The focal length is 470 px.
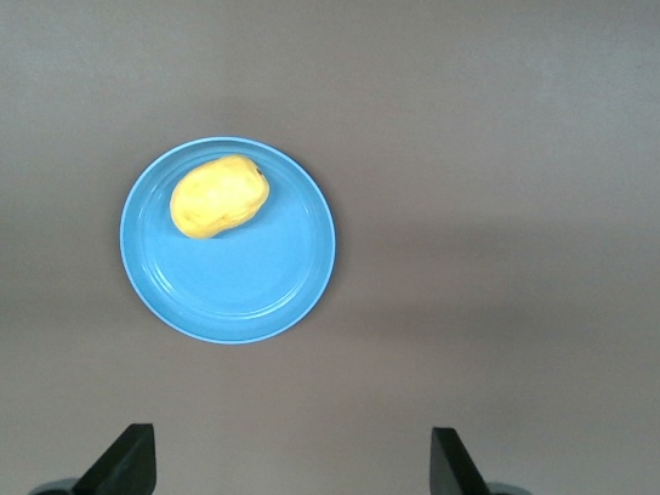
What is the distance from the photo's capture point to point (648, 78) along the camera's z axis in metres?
0.447

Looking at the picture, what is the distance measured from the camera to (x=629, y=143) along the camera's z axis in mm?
460

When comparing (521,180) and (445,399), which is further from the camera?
(445,399)

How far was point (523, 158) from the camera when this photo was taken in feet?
1.499

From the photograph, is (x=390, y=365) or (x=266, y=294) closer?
(x=266, y=294)

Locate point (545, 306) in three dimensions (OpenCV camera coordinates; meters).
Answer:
(0.228, 0.062, 0.493)

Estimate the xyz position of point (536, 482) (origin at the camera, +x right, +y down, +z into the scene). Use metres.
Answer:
(0.245, 0.278, 0.542)

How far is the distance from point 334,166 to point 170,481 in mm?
392

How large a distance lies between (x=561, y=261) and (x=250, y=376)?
0.345 m

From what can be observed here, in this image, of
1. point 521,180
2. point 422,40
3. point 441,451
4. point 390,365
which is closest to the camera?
point 441,451

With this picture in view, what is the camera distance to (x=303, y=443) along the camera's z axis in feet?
1.685

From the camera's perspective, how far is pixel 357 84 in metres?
0.433

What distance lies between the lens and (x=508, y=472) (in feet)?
1.761

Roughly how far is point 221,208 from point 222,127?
0.082 m

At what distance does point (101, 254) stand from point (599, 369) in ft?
1.776

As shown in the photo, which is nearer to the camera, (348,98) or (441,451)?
(441,451)

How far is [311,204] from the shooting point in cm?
44.4

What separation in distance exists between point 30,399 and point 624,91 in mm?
671

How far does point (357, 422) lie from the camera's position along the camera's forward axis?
1.679 feet

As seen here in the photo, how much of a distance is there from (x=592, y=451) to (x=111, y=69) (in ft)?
2.134

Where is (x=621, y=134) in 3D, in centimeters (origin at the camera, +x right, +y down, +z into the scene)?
(28.3, -11.0, 45.7)

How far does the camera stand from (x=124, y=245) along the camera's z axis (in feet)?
1.424

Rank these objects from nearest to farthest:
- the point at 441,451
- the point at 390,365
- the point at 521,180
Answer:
the point at 441,451 < the point at 521,180 < the point at 390,365
